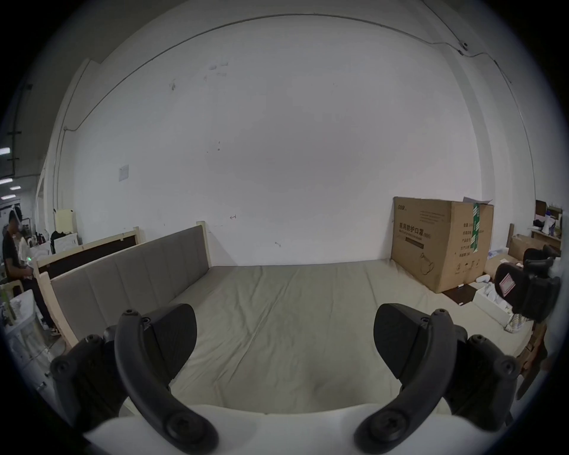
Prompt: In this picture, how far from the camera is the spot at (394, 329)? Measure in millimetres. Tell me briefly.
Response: The spot at (394, 329) lies at roughly 63 millimetres from the camera.

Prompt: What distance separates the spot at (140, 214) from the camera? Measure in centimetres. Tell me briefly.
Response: The estimated depth of the spot at (140, 214) from the camera is 128.3 centimetres.

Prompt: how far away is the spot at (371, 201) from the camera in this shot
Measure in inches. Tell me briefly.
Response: Along the camera's viewing axis, the spot at (371, 201) is 45.4 inches out.

